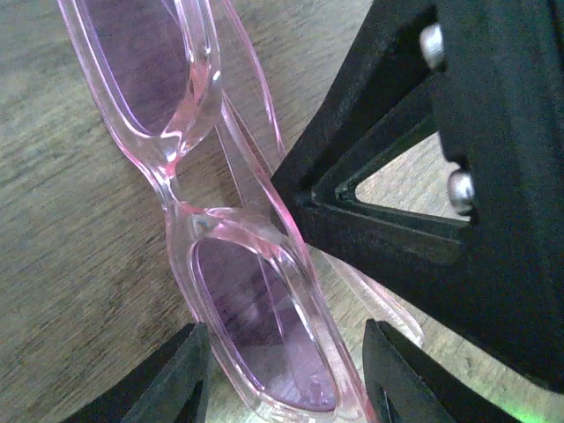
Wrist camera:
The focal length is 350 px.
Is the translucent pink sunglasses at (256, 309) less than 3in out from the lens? no
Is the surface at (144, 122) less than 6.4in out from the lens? yes
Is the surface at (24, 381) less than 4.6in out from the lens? yes
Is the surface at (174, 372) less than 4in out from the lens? yes
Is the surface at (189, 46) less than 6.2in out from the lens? yes
